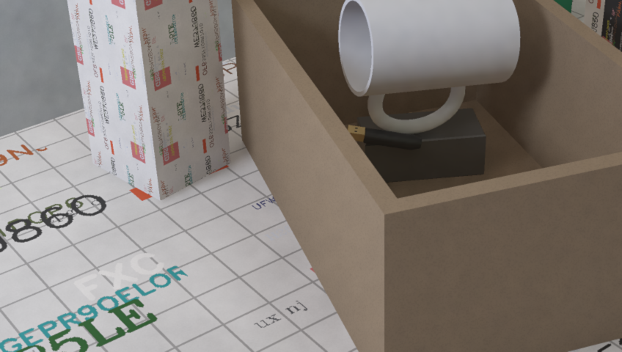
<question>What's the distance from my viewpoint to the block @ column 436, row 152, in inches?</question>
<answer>30.8 inches</answer>
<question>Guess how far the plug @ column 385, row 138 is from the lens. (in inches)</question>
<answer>30.1 inches</answer>
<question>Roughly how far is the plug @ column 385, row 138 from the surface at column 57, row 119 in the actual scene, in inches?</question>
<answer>11.2 inches</answer>
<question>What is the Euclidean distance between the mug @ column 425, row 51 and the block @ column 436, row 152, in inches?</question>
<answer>3.7 inches</answer>
